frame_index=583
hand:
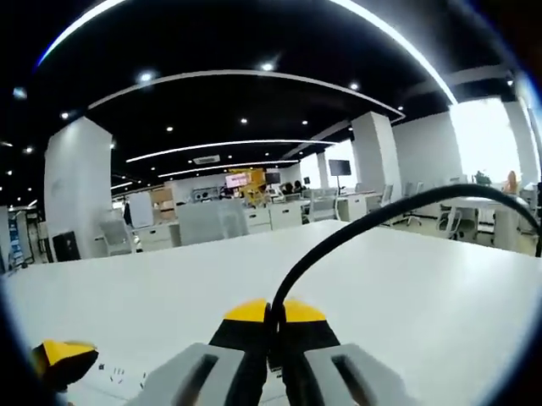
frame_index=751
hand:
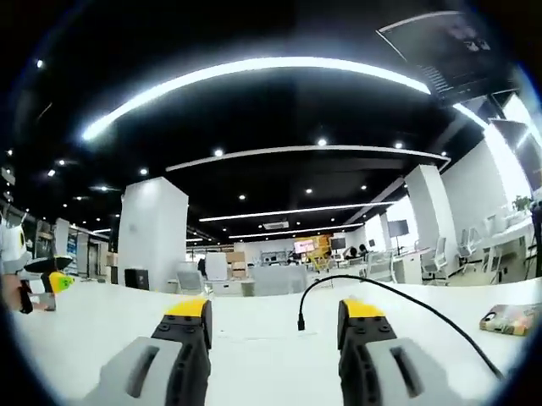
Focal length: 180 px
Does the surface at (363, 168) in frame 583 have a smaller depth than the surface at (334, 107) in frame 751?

No.

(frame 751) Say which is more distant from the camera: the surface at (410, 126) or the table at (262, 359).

surface at (410, 126)

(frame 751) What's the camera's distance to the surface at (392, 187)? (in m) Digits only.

4.24

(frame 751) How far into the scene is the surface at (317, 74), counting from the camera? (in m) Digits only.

1.62

